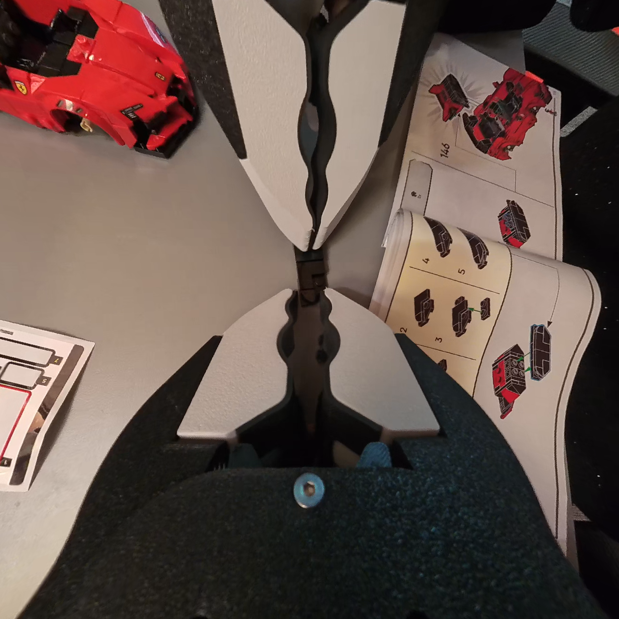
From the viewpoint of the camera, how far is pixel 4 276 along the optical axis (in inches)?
4.91

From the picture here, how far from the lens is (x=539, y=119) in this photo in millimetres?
207

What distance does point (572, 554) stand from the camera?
142 mm

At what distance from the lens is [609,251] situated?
0.169 meters

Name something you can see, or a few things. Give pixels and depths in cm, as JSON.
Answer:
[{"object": "grey table", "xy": [150, 234], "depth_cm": 14.1}, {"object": "red lego car", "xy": [90, 80], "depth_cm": 12.3}, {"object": "open instruction booklet", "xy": [485, 268], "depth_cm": 14.3}, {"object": "sticker sheet", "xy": [33, 402], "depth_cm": 11.6}]

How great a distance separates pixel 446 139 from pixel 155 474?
242 millimetres

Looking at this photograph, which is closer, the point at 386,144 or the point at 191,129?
the point at 191,129

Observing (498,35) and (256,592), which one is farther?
(498,35)

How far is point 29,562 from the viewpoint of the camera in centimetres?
10.6

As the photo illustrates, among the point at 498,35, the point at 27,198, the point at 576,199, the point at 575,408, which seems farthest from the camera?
the point at 498,35

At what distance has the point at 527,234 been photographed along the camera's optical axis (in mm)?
179

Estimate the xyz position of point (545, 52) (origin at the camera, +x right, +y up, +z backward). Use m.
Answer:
(0.251, 0.274, -0.276)

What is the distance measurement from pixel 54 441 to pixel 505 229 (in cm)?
27.8

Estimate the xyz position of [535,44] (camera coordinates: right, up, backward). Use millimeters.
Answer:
(239, 282, -276)

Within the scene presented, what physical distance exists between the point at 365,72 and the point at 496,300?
128 millimetres

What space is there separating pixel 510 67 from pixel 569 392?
0.837ft

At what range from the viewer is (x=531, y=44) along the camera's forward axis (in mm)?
274

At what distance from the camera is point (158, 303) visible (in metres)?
0.134
